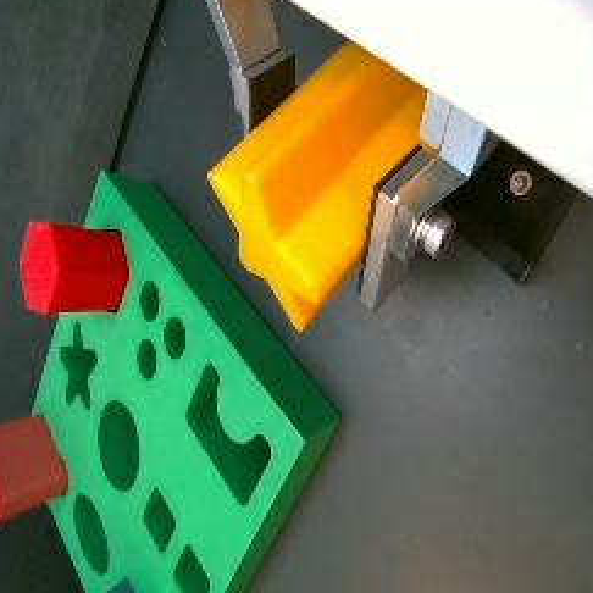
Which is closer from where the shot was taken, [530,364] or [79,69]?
[530,364]

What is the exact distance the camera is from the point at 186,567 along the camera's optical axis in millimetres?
269

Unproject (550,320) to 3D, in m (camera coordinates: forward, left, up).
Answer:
(0.191, -0.128, -0.009)

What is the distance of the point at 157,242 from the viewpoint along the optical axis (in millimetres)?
270

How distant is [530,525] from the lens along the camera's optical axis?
195mm

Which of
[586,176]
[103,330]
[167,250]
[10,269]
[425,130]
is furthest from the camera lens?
[10,269]

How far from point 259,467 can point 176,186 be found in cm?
18.9

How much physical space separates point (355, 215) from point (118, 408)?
0.263 metres

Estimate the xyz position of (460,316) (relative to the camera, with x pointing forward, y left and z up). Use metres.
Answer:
(0.213, -0.091, -0.008)

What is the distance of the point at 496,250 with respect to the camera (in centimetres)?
14.5

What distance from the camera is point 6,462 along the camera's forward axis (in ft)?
1.006

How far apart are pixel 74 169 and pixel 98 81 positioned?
6.6 centimetres

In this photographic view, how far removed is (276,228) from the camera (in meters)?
0.122

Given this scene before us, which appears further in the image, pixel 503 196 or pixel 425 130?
pixel 503 196

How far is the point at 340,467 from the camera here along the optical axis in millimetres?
251

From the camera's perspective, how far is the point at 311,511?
26.2 cm

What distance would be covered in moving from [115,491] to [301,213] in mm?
257

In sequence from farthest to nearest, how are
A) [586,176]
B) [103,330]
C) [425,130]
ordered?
[103,330]
[425,130]
[586,176]

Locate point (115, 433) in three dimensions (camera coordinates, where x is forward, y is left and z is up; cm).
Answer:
(31.8, 15.2, -8.6)

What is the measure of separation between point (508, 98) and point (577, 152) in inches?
0.49

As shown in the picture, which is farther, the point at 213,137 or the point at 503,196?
the point at 213,137

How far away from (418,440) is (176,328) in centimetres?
17.1

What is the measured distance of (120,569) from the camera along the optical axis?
29.2 cm
